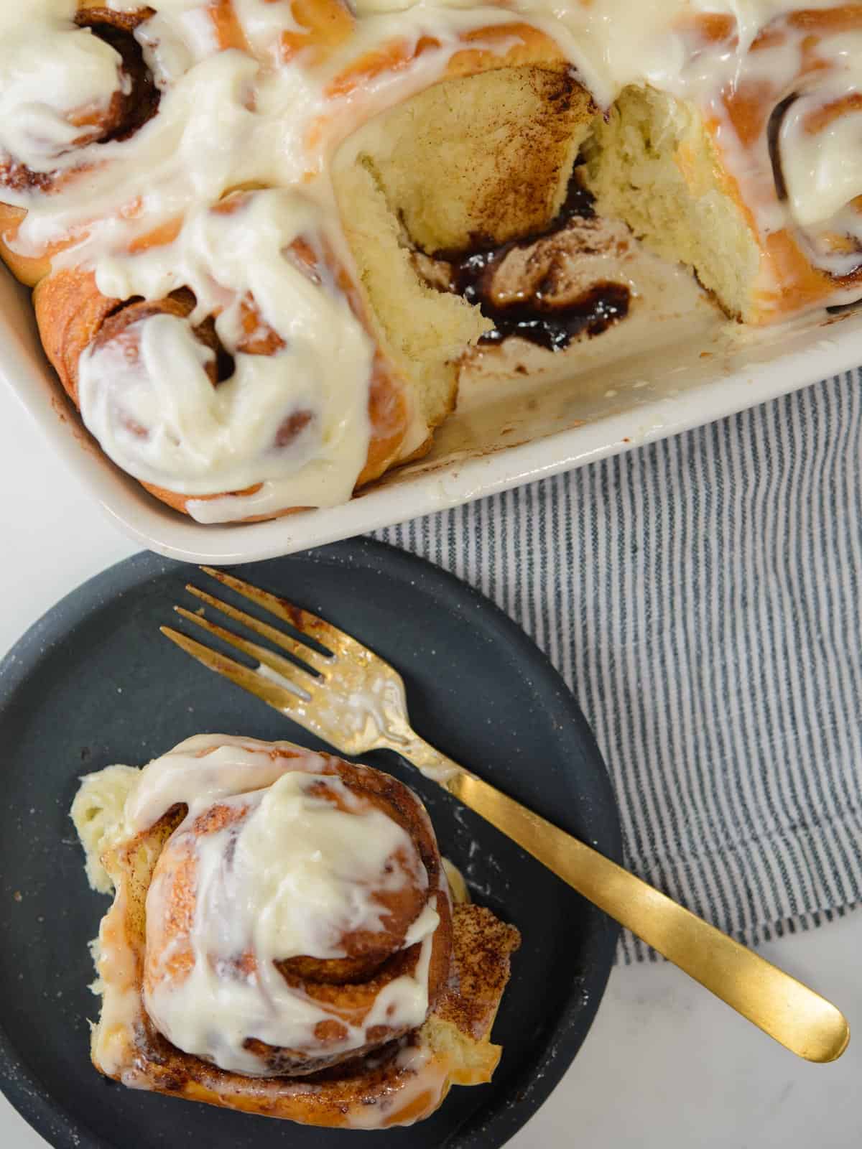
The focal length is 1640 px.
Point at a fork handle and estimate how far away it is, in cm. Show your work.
Position in the image: (654, 918)
Endpoints: (392, 746), (844, 1049)
Size in the image = sqrt((844 - 392)^2 + (1049 - 746)^2) = 544 px
True size: about 12.4 cm
Depth = focal length * true size / size in the image = 1640 * 12.4 / 544 = 37.4 cm
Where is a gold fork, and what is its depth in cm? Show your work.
Position in the image: (382, 723)
Endpoints: (189, 589), (842, 1049)
Size in the image = sqrt((842 - 189)^2 + (1049 - 589)^2) = 799 px
True size: about 18.4 cm
Depth = focal length * true size / size in the image = 1640 * 18.4 / 799 = 37.8 cm
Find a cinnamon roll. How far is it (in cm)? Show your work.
Position in the image: (283, 939)
Endpoints: (76, 798), (490, 1077)
Size in the image = sqrt((490 - 76)^2 + (1077 - 798)^2) = 499 px
True size: about 10.7 cm
Depth = focal length * true size / size in the image = 1640 * 10.7 / 499 = 35.2 cm
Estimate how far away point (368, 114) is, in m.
0.320
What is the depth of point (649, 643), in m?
0.398
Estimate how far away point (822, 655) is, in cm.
40.7
